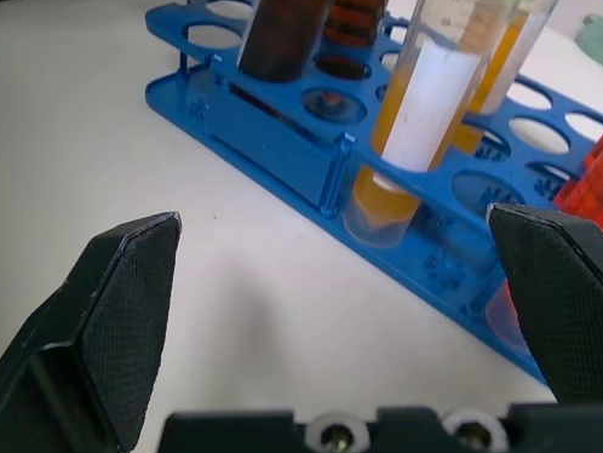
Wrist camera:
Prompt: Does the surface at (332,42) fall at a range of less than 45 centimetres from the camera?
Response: yes

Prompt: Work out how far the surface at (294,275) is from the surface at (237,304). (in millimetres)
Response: 27 millimetres or so.

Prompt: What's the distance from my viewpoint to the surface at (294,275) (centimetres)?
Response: Depth: 19.0 centimetres.

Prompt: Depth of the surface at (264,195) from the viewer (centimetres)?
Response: I'd say 21.7 centimetres.

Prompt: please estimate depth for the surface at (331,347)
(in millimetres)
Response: Around 171 millimetres.

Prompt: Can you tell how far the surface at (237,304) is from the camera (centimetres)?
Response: 17.5 centimetres from the camera.

